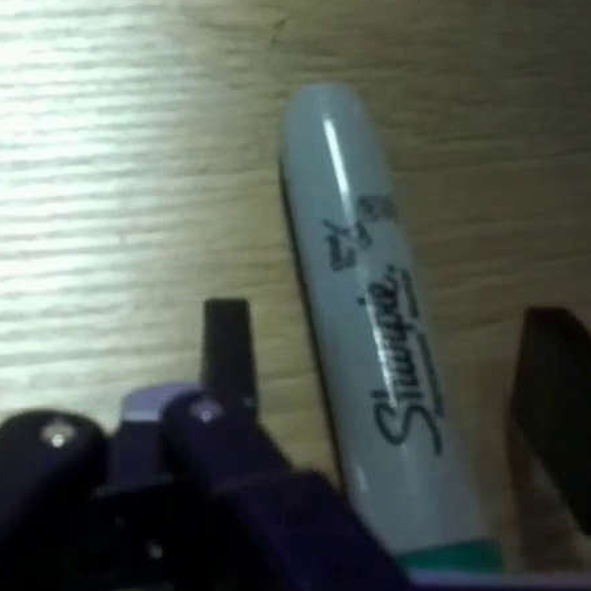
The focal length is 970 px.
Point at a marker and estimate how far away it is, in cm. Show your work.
Position in the image: (411, 486)
Edges: (316, 351), (425, 321)
Size in pixels = √((425 − 316)² + (351 − 321)²) = 113 px
Physical size ≈ 2.0 cm
Distance = focal length × physical size / size in pixels = 970 × 2.0 / 113 = 17.2 cm
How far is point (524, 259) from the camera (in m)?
0.194
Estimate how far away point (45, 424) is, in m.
0.117
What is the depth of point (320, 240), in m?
0.179
